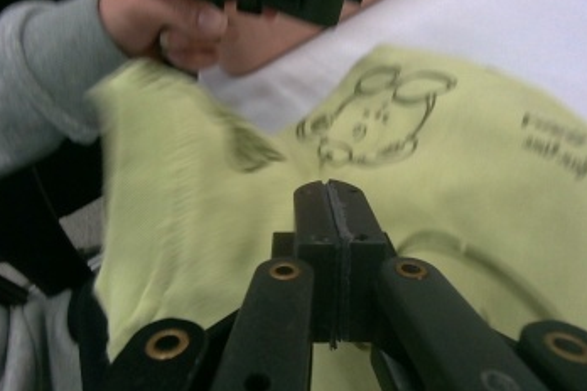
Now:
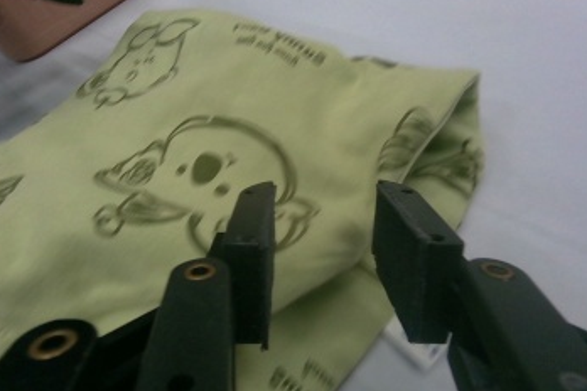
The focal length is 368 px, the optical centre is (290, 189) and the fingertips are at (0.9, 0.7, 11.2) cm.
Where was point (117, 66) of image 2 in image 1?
[342, 111]
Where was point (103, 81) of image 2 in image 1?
[326, 127]
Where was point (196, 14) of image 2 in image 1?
[454, 69]
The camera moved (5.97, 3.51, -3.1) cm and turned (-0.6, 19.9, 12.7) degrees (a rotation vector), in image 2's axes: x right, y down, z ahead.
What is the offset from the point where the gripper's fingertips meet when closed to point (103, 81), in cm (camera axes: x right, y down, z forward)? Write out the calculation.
Match in image 1: (326, 127)
Lens distortion: small
With the camera's turn undone = (326, 127) rotated by (0.6, -19.9, -12.7) degrees = (181, 129)
Shift in x = 181 - 103 = 78 px
Pixels from centre = 181 - 290 = -109 px
Depth = (focal length * move right - pixels from centre * move ahead) / shift = (368 * 5.97 - (-109) * (-3.1)) / 78 = (2196.96 - 337.9) / 78 = 1859.06 / 78 = 23.8 cm
Right of the camera: about -12.2 cm
Down from the camera: about -7.1 cm
Offset = (right, down, depth) - fingertips = (-12.2, -7.1, 23.8) - (0.9, 0.7, 11.2) = (-13.1, -7.8, 12.6) cm
If I closed now, would that point be between the fingertips? no
